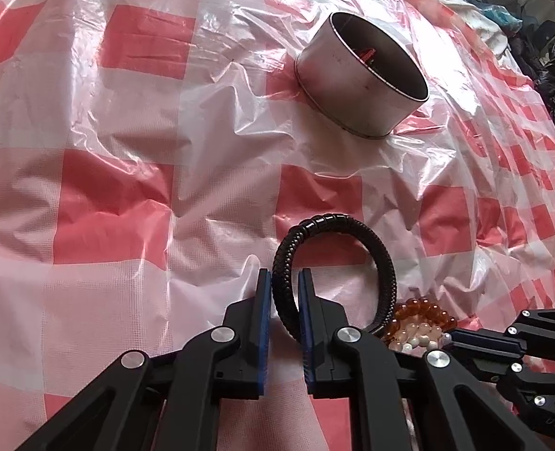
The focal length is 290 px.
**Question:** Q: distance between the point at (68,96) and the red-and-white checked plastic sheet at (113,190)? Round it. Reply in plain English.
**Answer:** Straight line: 5 centimetres.

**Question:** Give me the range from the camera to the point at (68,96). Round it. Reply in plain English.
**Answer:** 11 centimetres, roughly.

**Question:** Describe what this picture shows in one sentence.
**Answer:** A black robotic gripper reaches over a shiny red-and-white checked covering holding a dark ring-shaped bracelet, some beaded items and a silver metal cup.

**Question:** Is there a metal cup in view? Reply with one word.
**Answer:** Yes

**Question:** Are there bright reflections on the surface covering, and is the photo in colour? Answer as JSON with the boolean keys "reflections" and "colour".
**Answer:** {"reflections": true, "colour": true}

